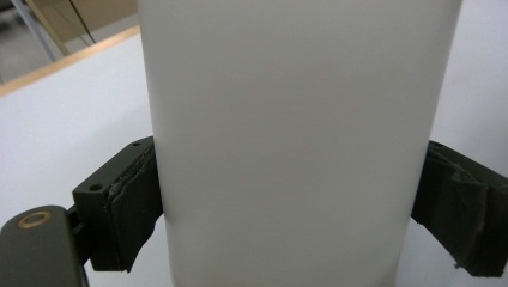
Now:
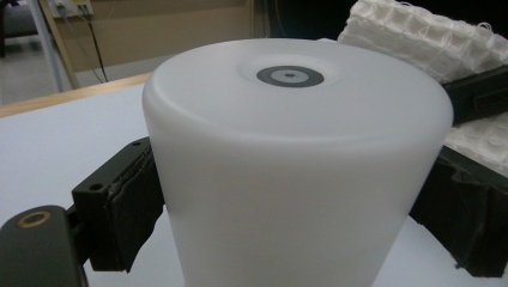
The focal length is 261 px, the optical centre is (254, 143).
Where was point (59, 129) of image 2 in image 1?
[34, 108]
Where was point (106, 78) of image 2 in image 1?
[93, 40]
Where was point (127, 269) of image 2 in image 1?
on the gripper
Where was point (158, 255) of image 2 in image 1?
hidden
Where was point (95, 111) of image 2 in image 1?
[66, 84]
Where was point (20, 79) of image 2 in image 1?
[17, 58]
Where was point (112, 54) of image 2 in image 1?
[94, 16]
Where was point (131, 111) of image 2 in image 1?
[100, 78]
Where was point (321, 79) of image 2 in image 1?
moved
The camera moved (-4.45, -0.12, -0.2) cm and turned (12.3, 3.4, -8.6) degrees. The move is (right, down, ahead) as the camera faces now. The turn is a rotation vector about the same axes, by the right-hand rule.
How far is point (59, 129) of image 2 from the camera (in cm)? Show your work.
In image 1: (34, 108)
Lens distortion: small
With the camera's turn undone = (34, 108) rotated by (-12.3, -3.4, 8.6) degrees = (15, 129)
Disparity in x = 15 - 59 = -44 px
Pixels from centre = 15 - 254 = -239 px
Depth = (focal length * move right - pixels from centre * move ahead) / disparity = (261 * (-4.45) - (-239) * (-0.2)) / (-44) = (-1161.45 - 47.8) / (-44) = -1209.25 / (-44) = 27.5 cm
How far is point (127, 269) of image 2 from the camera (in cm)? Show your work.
In image 1: it moves with the camera, so can't triangulate
Depth: about 7.3 cm
